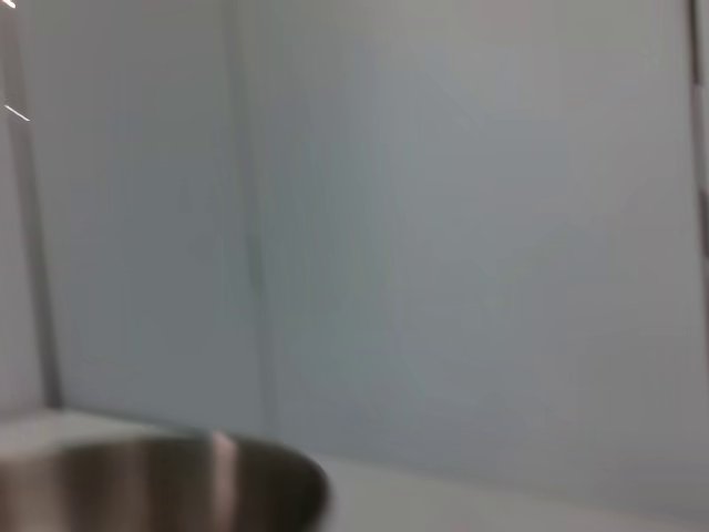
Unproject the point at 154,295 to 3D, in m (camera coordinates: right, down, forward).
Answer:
(-0.236, 0.032, 0.766)

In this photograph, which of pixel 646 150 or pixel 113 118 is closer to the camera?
pixel 646 150

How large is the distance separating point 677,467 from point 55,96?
769mm

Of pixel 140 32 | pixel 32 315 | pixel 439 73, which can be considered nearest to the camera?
pixel 439 73

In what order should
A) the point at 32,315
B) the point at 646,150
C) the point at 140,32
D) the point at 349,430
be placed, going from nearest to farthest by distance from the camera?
the point at 646,150 < the point at 349,430 < the point at 140,32 < the point at 32,315

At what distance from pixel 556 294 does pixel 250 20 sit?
379 millimetres

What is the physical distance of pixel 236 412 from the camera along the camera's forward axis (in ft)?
2.331

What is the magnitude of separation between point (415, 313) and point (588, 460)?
17.3 cm

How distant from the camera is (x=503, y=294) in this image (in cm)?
51.8

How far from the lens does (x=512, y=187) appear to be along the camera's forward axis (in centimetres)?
50.3

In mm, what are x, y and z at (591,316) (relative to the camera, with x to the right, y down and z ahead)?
(164, 35, 482)

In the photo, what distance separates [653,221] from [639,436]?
0.151 metres

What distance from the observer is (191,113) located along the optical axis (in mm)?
695

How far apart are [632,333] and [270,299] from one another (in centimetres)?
33.9

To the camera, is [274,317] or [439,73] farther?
[274,317]

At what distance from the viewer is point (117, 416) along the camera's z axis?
2.708 ft

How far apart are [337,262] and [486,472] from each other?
22.0 centimetres

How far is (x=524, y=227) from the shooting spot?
502mm

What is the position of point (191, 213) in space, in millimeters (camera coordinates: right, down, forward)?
(-181, -58, 714)

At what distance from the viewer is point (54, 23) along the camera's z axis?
80.3 centimetres

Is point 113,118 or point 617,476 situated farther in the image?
point 113,118

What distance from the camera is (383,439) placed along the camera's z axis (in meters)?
0.603

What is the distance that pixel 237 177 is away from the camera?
0.668 metres
